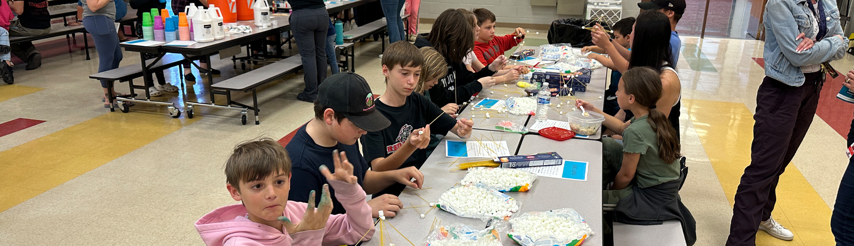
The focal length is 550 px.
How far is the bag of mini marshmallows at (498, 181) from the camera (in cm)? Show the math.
Edge pixels: (464, 177), (533, 182)
Real size ≈ 27.7 cm
Size in the image = √((533 − 464)² + (182 − 177)²) = 69 px
Distance = focal length × real size / size in the image = 550 × 27.7 / 69 = 220.8 cm
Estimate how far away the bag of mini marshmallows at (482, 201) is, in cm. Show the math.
Edge pixels: (438, 198), (520, 208)
Real size ≈ 29.5 cm
Size in the image = √((520 − 438)² + (208 − 198)²) = 83 px
Distance = focal length × real size / size in the image = 550 × 29.5 / 83 = 195.5 cm
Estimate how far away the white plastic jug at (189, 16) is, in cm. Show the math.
Edge pixels: (194, 3), (190, 40)
Real size ≈ 33.2 cm
Size in the image = √((194 − 190)² + (40 − 3)²) = 37 px
Distance = focal length × real size / size in the image = 550 × 33.2 / 37 = 493.5 cm
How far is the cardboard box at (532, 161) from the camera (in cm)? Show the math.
Edge pixels: (497, 162), (561, 157)
Real size ≈ 27.9 cm
Size in the image = √((561 − 497)² + (162 − 157)²) = 64 px
Distance = focal length × real size / size in the image = 550 × 27.9 / 64 = 239.8 cm
